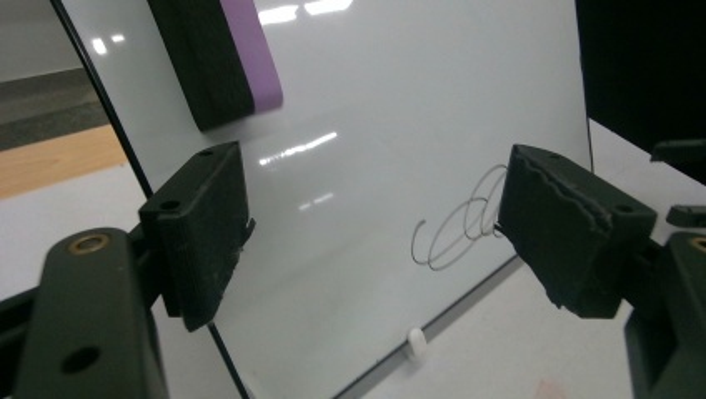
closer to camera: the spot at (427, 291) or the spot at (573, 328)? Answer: The closer one is the spot at (427, 291).
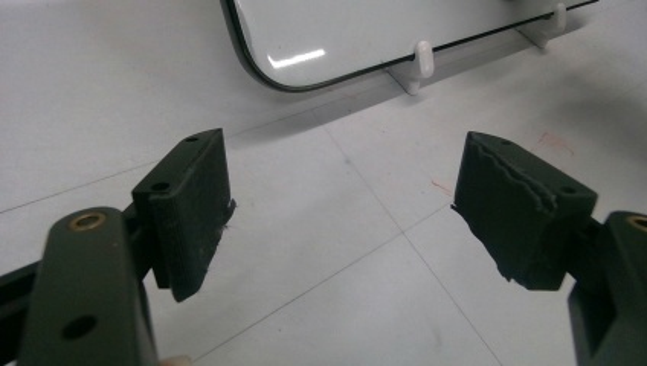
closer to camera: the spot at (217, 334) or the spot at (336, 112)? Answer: The closer one is the spot at (217, 334).
